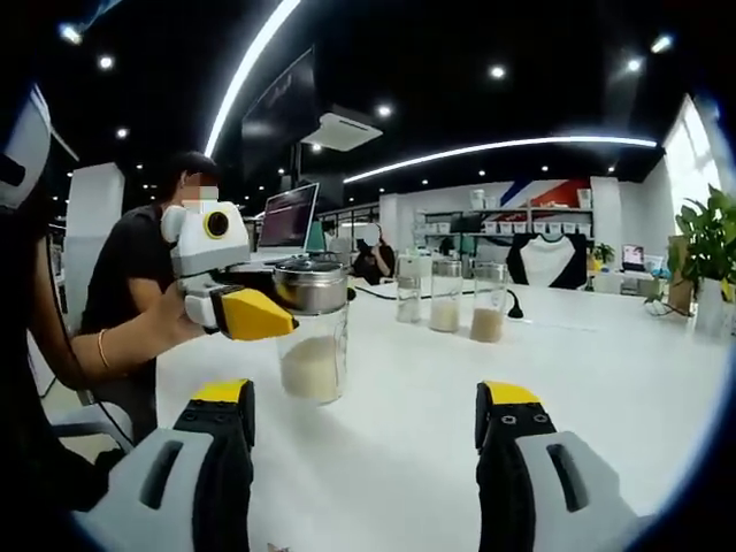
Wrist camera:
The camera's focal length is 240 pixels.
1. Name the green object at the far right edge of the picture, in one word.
Plant
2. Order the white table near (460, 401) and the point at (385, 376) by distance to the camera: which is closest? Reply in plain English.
The white table near (460, 401).
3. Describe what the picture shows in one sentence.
In a bright office with a black ceiling, a hand-held gripper with yellow tips is near a glass jar on a white table, with more jars, seated people, a monitor and shelves behind it.
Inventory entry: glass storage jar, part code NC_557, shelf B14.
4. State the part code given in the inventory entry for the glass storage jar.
The part code is NC_557.
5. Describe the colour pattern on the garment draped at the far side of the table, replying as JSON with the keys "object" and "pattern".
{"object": "garment", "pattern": "white middle with black sides"}
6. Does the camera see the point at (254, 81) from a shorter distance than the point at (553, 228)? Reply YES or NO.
YES
